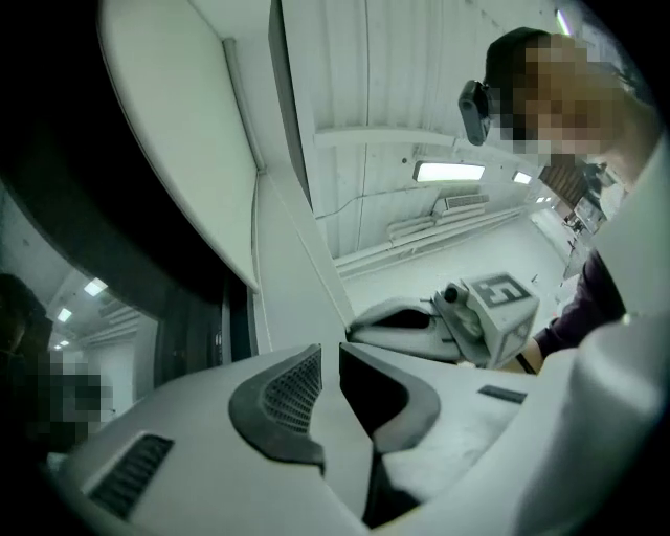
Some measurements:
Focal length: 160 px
Prompt: What distance is the point at (296, 305) from the camera at?
Options: 180 mm | 359 mm | 255 mm
Response: 359 mm

Prompt: closest to cam between the point at (419, 285) and the point at (258, 263)?
Options: the point at (258, 263) | the point at (419, 285)
Response: the point at (258, 263)

Prompt: the depth at the point at (360, 140)?
Options: 1719 mm | 998 mm
Response: 998 mm

Prompt: Report the depth value at the point at (396, 164).
Options: 918 mm | 1439 mm | 3535 mm | 2255 mm
Response: 1439 mm

